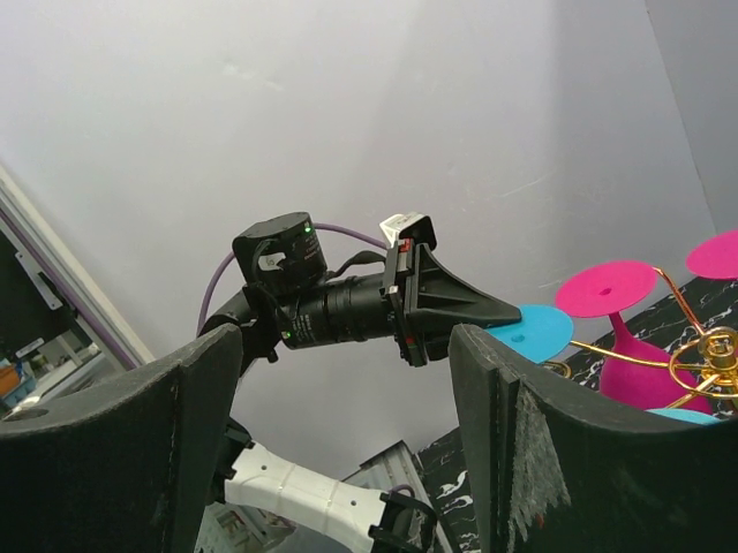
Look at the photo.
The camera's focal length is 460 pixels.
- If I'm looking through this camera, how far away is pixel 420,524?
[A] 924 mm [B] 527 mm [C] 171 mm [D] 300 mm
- [B] 527 mm
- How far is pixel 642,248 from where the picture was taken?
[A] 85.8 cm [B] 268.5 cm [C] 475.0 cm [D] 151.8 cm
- [A] 85.8 cm
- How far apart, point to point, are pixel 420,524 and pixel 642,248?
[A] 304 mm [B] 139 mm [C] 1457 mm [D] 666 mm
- [D] 666 mm
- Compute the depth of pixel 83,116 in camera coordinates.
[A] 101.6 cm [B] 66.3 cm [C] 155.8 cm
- [B] 66.3 cm
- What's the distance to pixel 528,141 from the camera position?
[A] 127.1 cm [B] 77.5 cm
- [B] 77.5 cm
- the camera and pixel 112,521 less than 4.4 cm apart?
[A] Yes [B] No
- [B] No
